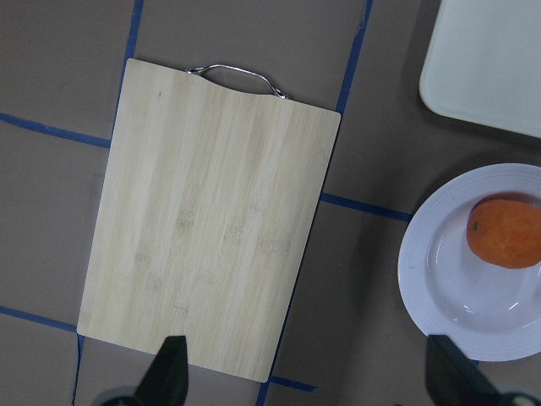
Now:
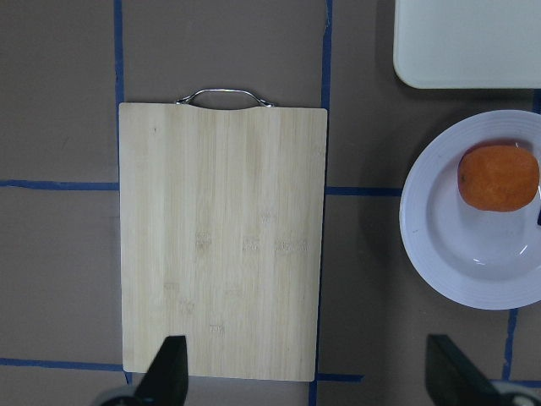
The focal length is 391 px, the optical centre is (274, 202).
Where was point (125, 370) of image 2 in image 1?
[78, 332]
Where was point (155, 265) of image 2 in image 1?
[131, 233]
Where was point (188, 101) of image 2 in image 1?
[200, 72]
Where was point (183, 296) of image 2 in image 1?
[152, 271]
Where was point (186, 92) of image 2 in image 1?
[200, 63]
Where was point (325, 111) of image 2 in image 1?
[338, 115]
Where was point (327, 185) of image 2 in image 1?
[323, 191]
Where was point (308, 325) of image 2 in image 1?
[273, 326]
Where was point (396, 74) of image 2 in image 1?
[419, 94]
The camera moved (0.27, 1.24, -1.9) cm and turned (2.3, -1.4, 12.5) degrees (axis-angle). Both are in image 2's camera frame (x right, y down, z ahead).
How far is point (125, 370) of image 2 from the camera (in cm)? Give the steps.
Same point in image 1: (78, 332)
Lens distortion: small
With the camera's turn undone = (78, 332) rotated by (-2.3, 1.4, -12.5) degrees = (121, 387)
Shift in y = 387 - 370 = 17 px
Pixels from centre = 387 - 202 = 185 px
Depth = (focal length × move down - pixels from centre × move ahead) / shift = (391 × 1.24 - 185 × (-1.9)) / 17 = (484.84 - (-351.5)) / 17 = 836.34 / 17 = 49.2 cm
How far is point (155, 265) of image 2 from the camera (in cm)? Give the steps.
Same point in image 1: (131, 233)
Lens distortion: small
With the camera's turn undone = (131, 233) rotated by (-2.3, 1.4, -12.5) degrees = (153, 278)
Shift in y = 278 - 265 = 13 px
Pixels from centre = 278 - 202 = 76 px
Depth = (focal length × move down - pixels from centre × move ahead) / shift = (391 × 1.24 - 76 × (-1.9)) / 13 = (484.84 - (-144.4)) / 13 = 629.24 / 13 = 48.4 cm
